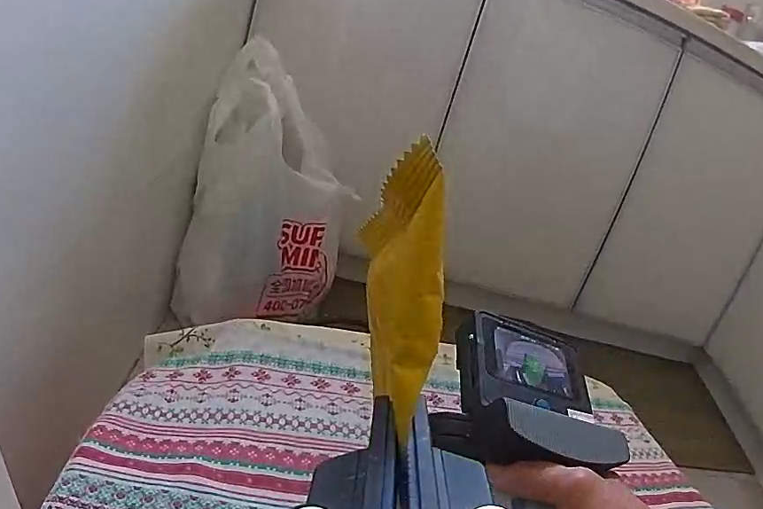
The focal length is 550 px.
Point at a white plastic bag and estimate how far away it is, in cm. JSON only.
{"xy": [264, 231], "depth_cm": 86.2}
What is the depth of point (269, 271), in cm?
89.2
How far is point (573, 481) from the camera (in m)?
0.24
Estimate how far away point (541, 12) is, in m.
0.89
